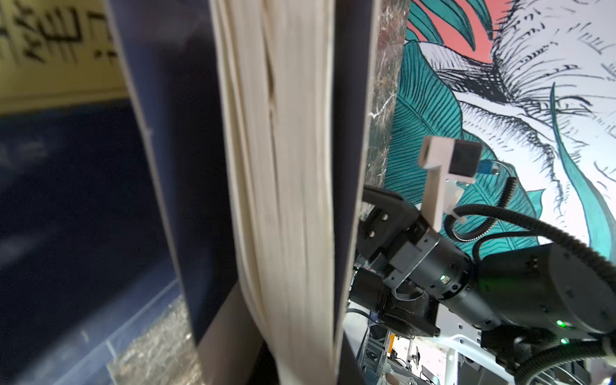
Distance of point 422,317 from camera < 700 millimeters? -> yes
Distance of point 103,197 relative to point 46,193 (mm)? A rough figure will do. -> 13
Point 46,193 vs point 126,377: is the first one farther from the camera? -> no
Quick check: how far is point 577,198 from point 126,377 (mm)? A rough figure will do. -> 742
